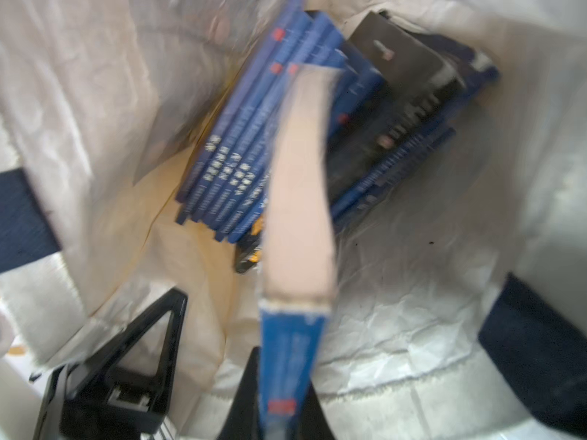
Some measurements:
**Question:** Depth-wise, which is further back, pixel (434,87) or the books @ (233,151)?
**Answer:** the books @ (233,151)

